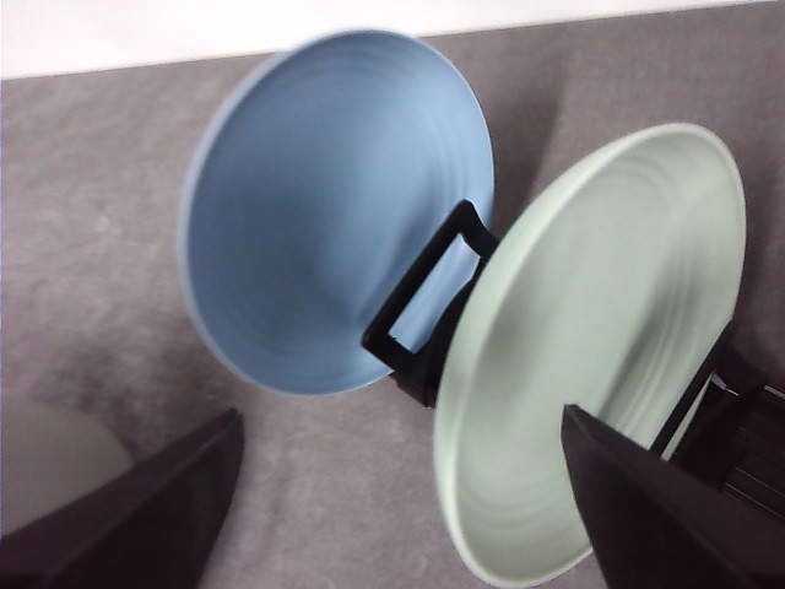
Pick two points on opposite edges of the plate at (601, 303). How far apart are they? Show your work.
Physical size ≈ 17.7 cm
Edges: (455, 545), (706, 130)
Size in pixels = √((706 - 455)² + (545 - 130)²) = 485 px
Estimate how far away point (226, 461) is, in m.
0.112
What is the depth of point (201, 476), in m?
0.102
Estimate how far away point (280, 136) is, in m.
0.272
